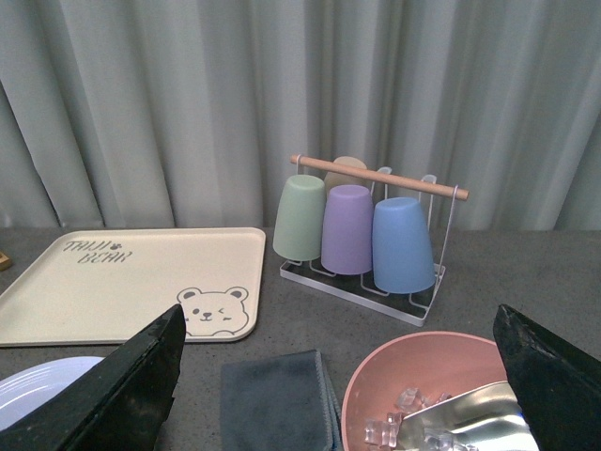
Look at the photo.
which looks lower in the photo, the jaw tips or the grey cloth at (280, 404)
the grey cloth at (280, 404)
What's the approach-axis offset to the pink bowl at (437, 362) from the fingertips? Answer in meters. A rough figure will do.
0.18 meters
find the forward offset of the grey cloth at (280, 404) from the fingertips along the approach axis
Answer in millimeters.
173 millimeters
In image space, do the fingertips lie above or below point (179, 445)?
above
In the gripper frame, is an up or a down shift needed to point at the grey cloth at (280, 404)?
down
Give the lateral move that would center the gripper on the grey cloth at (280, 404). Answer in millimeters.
left by 30 millimeters
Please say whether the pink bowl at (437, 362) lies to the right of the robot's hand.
yep
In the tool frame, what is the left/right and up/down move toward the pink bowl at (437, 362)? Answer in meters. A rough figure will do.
right by 0.13 meters, then down by 0.23 meters
